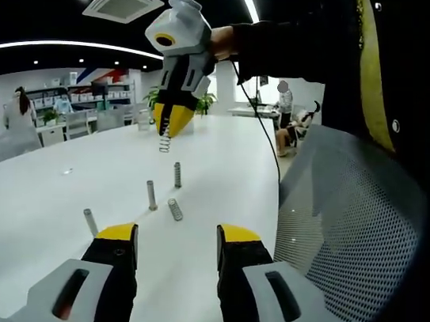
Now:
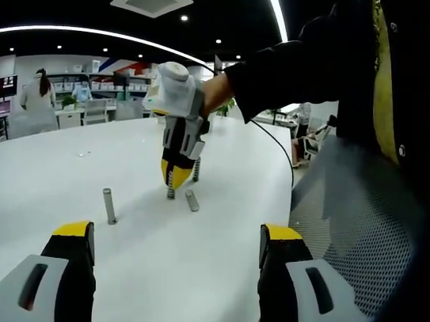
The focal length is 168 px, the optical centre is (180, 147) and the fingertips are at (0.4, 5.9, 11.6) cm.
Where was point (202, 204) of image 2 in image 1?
[186, 212]
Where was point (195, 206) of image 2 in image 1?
[178, 215]
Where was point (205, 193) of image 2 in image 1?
[189, 199]
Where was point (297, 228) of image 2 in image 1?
[287, 224]
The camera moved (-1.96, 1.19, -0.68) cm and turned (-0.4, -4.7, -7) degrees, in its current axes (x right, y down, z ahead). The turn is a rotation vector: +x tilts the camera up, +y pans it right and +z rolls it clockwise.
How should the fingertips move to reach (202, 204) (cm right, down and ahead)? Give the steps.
Same point in image 1: (186, 212)
Lens distortion: too large to triangulate
Depth ~ 29.5 cm
Right of the camera ~ 4.0 cm
Down from the camera ~ 10.5 cm
Offset = (right, down, depth) - fingertips = (4.0, 10.5, 29.5) - (0.4, 5.9, 11.6) = (3.6, 4.6, 17.9) cm
Between the fingers? no
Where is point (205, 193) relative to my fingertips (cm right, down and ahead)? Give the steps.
Same point in image 1: (189, 199)
Lens distortion: small
With the camera's turn undone = (189, 199) rotated by (0.4, 4.7, 7) degrees = (196, 200)
Shift in x = 196 - 205 = -9 px, too small to triangulate
Depth ~ 33.4 cm
Right of the camera ~ 5.1 cm
Down from the camera ~ 9.4 cm
Offset = (right, down, depth) - fingertips = (5.1, 9.4, 33.4) - (0.4, 5.9, 11.6) = (4.7, 3.5, 21.8) cm
Between the fingers? no
